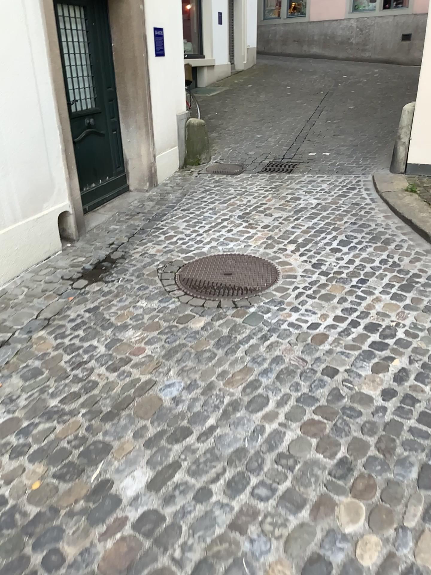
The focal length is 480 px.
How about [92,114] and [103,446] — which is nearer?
[103,446]

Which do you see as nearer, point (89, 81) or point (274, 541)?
point (274, 541)

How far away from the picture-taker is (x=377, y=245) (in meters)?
3.65

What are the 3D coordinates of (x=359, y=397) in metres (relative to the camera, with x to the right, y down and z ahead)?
(0.64, 0.51, 2.11)

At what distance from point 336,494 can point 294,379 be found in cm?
65

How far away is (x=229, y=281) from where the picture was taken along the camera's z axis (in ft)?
10.5

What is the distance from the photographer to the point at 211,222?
427 cm

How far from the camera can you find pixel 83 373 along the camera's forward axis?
7.77 ft

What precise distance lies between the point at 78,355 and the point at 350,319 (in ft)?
4.96

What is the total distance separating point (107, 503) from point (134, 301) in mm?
1512

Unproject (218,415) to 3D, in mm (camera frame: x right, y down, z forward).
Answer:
(14, 577, 2051)

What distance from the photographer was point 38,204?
350cm

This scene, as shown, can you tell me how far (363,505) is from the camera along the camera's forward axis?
5.32 ft

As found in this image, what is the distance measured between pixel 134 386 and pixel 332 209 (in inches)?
113

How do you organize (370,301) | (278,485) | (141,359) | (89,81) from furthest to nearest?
(89,81) > (370,301) > (141,359) > (278,485)

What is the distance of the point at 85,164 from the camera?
4.53 meters

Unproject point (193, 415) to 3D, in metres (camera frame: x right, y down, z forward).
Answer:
(-0.09, 0.58, 2.06)

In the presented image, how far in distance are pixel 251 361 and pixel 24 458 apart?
1.11 meters

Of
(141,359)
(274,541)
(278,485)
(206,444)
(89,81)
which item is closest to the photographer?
(274,541)

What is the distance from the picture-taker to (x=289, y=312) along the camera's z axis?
2.81 m

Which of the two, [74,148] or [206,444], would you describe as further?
[74,148]

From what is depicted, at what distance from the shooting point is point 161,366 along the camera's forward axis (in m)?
2.40

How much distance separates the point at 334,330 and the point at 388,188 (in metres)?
2.69
